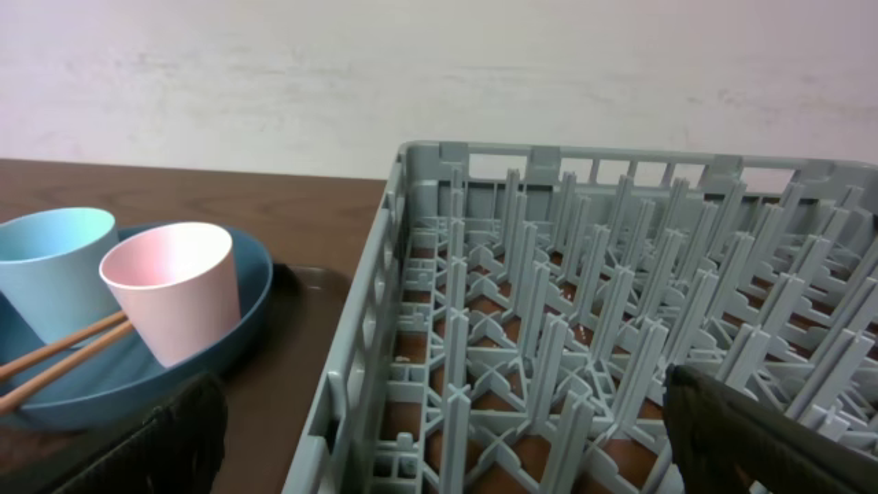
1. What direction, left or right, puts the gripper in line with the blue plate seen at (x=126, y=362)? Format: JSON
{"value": "left"}
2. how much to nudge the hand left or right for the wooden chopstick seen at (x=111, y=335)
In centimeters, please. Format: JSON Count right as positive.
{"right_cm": -21.2}
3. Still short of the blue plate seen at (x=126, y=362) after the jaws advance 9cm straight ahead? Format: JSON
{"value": true}
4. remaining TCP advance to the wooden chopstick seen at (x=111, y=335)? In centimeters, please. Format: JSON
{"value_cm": 16.4}
